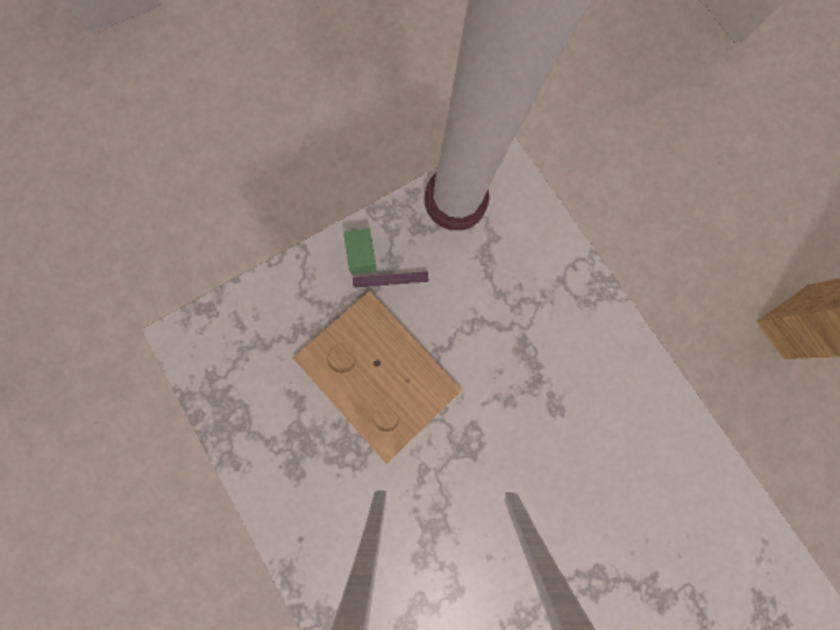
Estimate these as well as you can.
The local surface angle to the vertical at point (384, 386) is 90°.
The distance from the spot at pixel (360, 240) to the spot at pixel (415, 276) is 87 millimeters.
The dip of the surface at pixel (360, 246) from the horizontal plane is 0°.
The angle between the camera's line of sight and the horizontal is 80°.
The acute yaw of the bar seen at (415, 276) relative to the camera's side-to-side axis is 6°.
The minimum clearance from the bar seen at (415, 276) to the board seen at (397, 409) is 8 millimeters.
